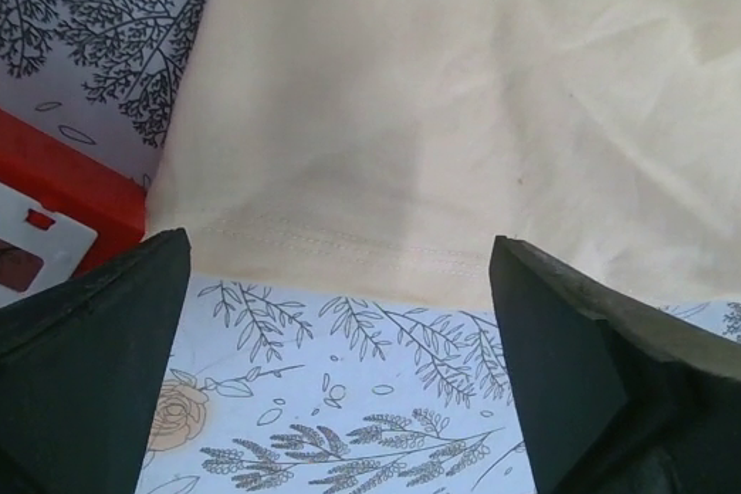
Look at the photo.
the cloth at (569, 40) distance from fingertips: 10.3 cm
